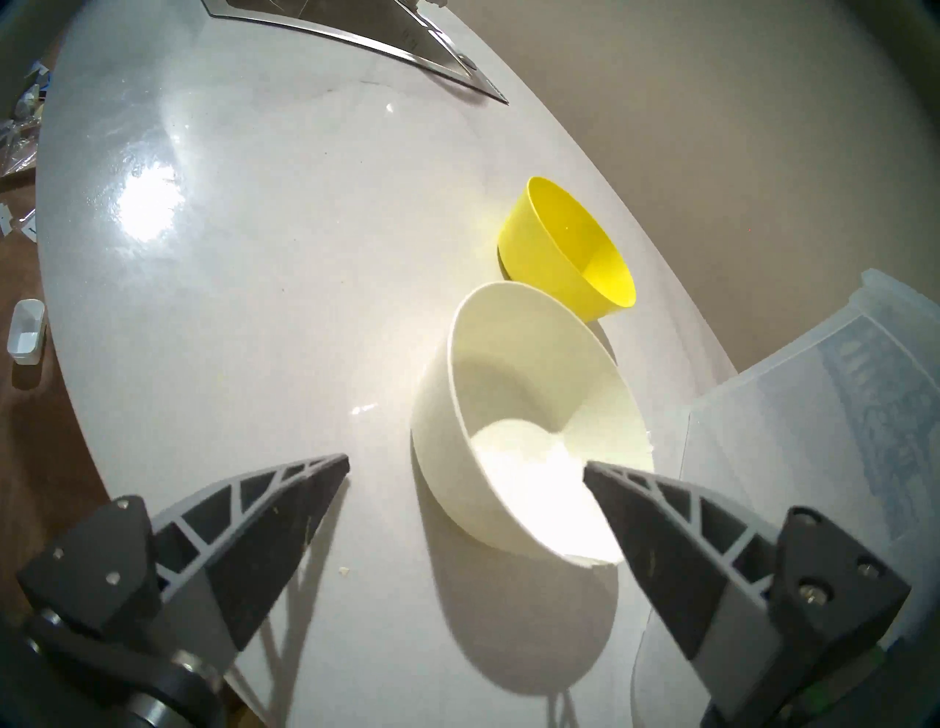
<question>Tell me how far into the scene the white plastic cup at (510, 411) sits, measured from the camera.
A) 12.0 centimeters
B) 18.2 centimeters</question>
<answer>B</answer>
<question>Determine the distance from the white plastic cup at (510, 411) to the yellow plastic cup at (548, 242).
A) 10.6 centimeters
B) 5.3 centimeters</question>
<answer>A</answer>
